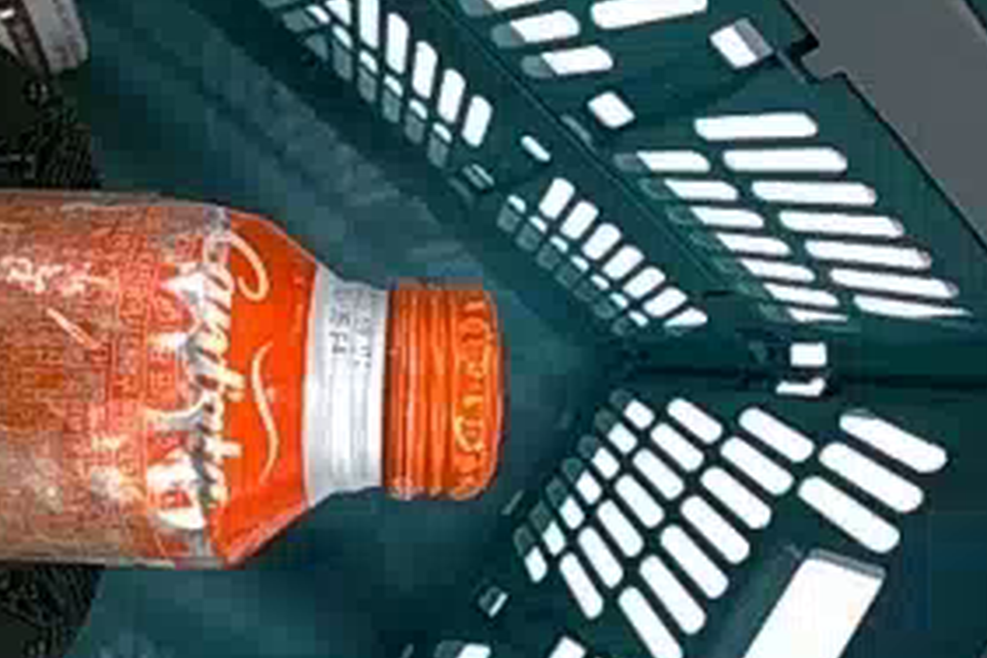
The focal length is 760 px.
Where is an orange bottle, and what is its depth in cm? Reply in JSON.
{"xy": [78, 379], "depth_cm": 12.1}
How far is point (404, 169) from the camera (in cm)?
35.0
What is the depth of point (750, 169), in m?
0.216
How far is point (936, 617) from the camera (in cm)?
18.3
